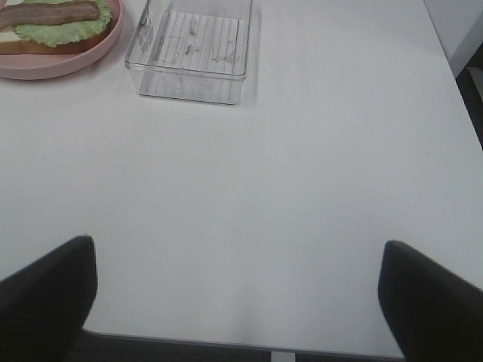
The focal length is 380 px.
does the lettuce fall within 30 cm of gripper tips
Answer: no
